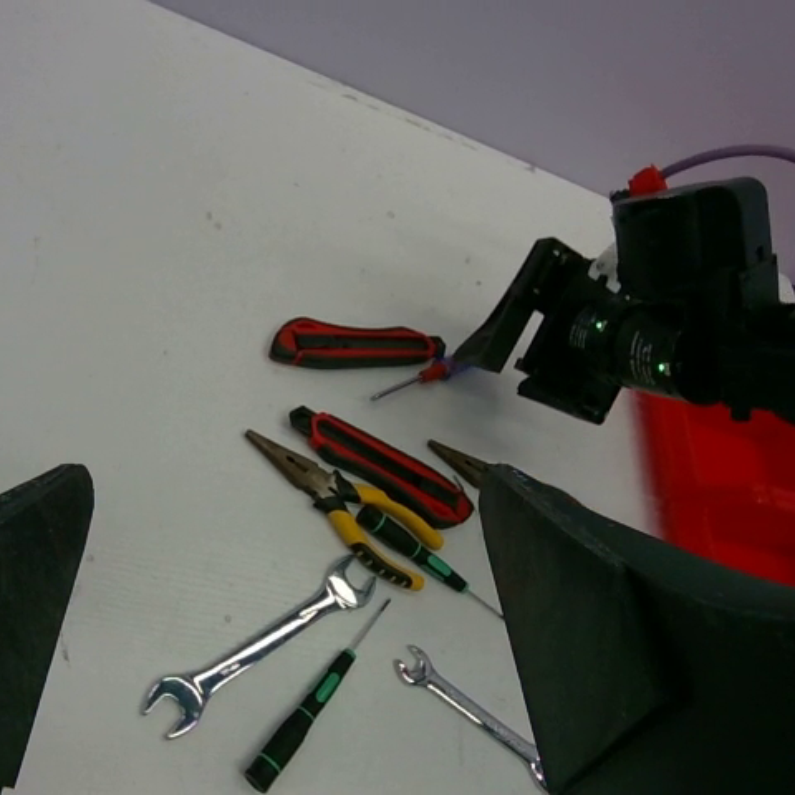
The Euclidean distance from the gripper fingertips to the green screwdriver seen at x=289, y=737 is two hundred ninety millimetres.
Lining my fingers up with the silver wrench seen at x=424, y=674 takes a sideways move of eighty-four millimetres to the right.
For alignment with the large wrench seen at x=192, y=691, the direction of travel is left.
